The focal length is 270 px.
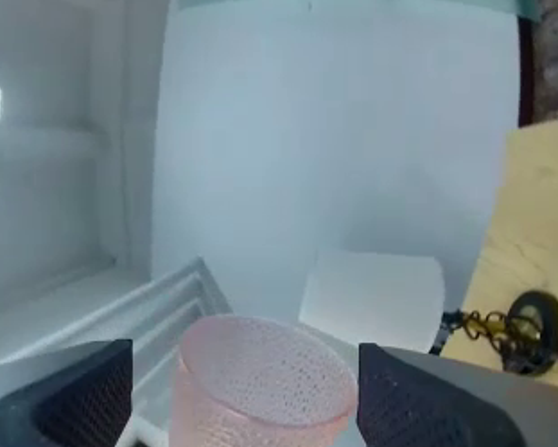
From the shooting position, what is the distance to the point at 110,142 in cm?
212.6

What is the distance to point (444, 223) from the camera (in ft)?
4.933

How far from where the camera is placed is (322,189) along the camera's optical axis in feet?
5.420

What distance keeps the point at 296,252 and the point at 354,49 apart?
4.249 feet

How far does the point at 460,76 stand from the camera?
1309mm

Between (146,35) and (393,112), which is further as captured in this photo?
(146,35)

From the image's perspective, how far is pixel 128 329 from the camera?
4.361 ft

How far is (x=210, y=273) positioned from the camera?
2.000 m

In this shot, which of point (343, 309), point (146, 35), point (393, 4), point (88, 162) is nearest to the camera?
point (343, 309)

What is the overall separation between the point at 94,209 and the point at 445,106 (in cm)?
297.5

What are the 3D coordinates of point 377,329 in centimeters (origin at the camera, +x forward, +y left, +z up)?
(32.9, -12.6, -13.2)

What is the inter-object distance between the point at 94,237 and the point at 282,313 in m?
1.999

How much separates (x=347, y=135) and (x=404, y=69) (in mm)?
511

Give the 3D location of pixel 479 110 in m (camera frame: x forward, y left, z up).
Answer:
(1.320, -1.149, 0.614)

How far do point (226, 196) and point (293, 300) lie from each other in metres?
0.854

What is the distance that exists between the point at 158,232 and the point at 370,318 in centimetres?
204.7

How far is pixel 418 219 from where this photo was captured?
154.0cm

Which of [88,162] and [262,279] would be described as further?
[88,162]

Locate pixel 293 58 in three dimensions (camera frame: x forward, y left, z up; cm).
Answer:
(152.1, -11.3, 101.1)

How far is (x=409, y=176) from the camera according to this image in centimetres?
150.5

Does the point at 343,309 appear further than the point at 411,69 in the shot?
No

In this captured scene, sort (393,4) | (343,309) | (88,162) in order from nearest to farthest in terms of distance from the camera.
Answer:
(343,309), (393,4), (88,162)

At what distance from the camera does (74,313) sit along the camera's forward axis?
162.6 centimetres
